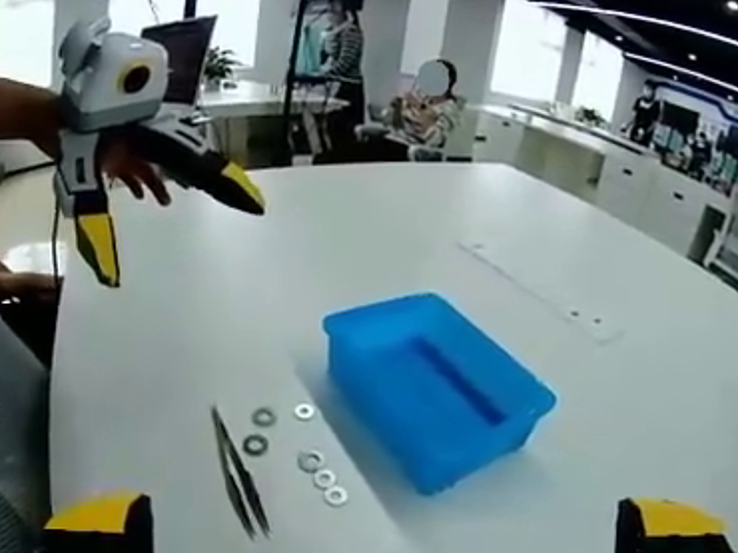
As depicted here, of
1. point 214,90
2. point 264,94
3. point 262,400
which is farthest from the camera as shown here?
point 214,90

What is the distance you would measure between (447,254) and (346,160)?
2.007 m

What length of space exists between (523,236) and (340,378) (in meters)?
0.514

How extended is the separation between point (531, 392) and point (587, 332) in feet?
0.729

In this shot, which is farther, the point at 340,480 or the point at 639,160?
the point at 639,160

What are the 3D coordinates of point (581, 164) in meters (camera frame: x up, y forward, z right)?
(0.972, 3.136, 1.757)

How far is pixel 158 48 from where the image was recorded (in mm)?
245

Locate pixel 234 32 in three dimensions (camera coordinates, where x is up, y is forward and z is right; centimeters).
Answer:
(251.7, 366.2, -138.7)

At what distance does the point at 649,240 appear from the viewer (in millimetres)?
870

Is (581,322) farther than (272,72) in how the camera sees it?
No

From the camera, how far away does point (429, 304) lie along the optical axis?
1.323 ft

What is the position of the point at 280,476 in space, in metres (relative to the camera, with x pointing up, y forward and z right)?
(-0.137, 0.266, -0.063)

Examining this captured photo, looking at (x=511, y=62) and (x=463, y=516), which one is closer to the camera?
(x=463, y=516)

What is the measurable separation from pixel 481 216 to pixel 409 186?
18.9cm

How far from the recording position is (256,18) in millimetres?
3680

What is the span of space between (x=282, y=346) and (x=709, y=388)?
1.696ft

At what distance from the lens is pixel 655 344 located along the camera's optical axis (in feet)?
1.531

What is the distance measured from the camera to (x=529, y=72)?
15.997 feet

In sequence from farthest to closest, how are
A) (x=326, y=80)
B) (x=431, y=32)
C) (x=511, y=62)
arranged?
(x=511, y=62) → (x=431, y=32) → (x=326, y=80)

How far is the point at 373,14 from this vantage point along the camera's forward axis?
3952mm

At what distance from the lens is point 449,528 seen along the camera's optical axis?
0.241 metres

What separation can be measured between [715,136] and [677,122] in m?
0.892

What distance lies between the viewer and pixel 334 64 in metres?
2.126
